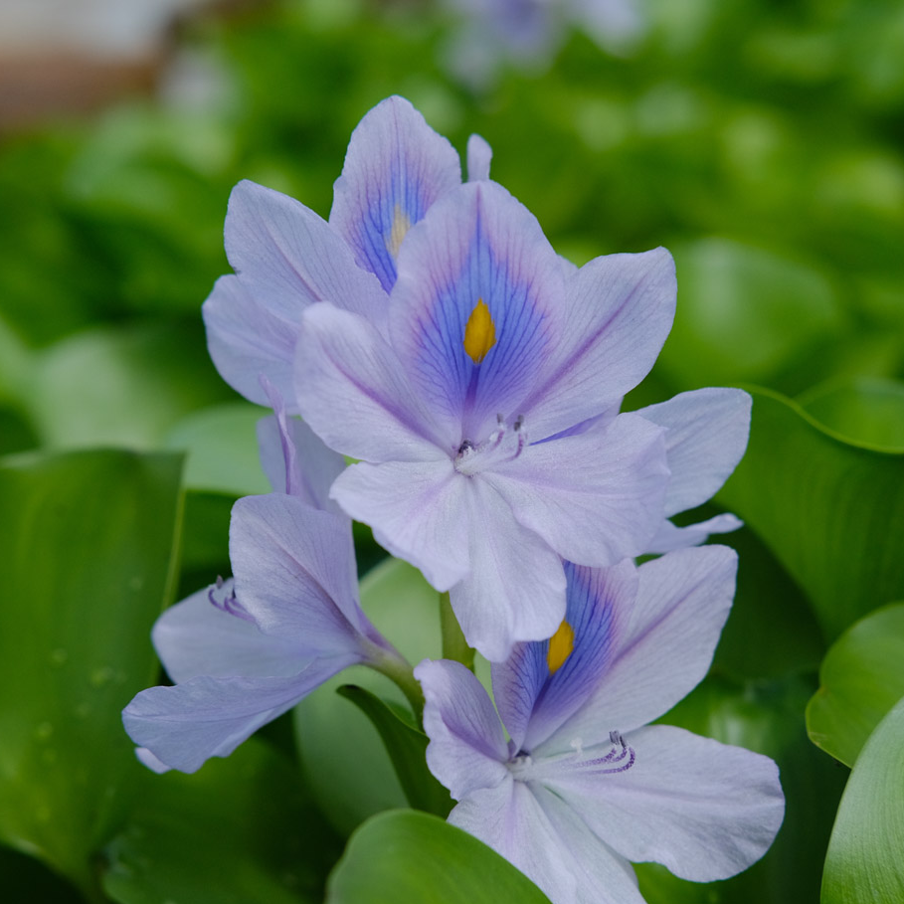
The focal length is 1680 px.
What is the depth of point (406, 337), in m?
0.20
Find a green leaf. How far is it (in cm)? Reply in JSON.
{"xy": [29, 644], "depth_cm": 28.7}
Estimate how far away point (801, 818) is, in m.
0.26
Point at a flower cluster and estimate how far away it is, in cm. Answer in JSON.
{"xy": [482, 526], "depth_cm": 20.6}
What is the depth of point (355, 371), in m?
0.20
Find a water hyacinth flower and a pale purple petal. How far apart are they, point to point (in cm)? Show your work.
Water hyacinth flower: pixel (496, 409), depth ≈ 21.4 cm
Pale purple petal: pixel (450, 295), depth ≈ 20.5 cm
Offset in the image plane ≈ 1.4 cm
Depth offset = 21.4 - 20.5 = 0.9 cm
Straight-line distance = sqrt(offset in the image plane^2 + depth offset^2) = sqrt(1.4^2 + 0.9^2) = 1.7 cm
